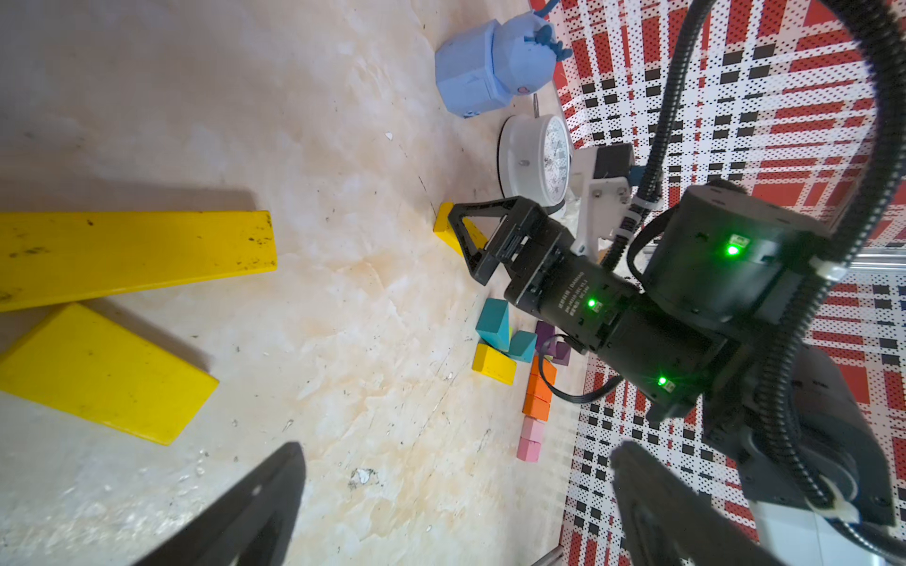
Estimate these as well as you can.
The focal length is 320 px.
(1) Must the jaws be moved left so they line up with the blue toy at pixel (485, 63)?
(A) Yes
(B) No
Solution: (B)
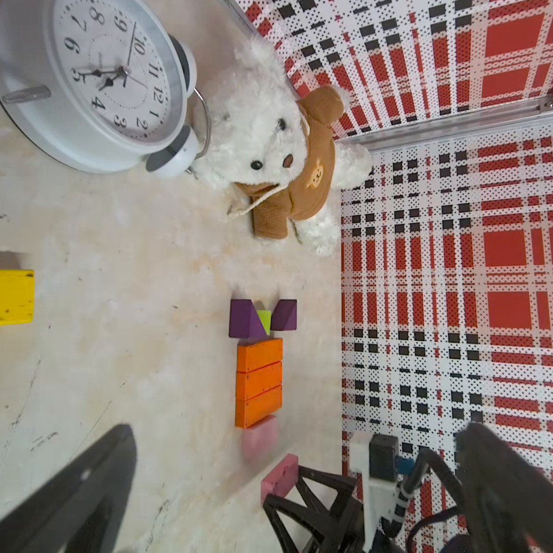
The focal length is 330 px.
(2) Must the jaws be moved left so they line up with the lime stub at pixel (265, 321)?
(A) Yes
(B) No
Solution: (A)
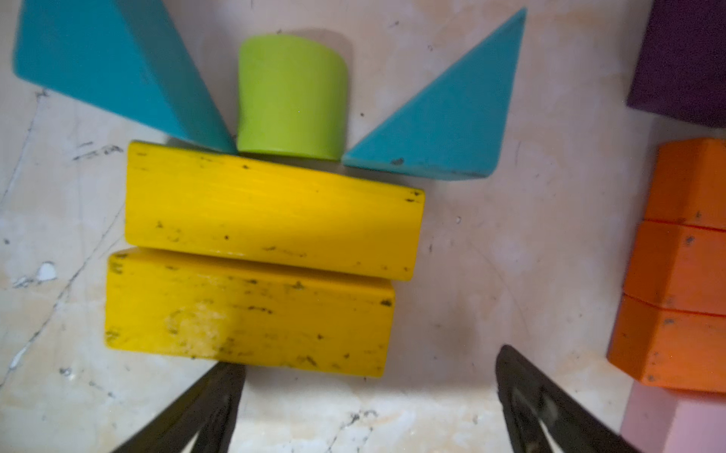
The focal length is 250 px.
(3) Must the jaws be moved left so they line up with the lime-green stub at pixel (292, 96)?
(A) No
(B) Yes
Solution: (B)
